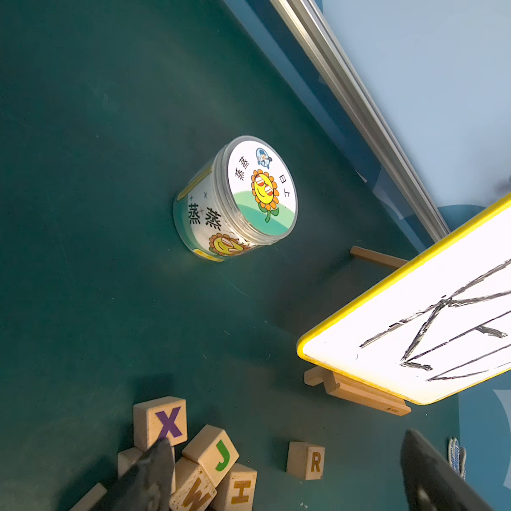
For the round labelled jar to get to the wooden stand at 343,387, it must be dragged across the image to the right.
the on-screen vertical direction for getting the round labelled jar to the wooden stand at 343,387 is down
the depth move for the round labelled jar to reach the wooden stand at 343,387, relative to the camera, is farther
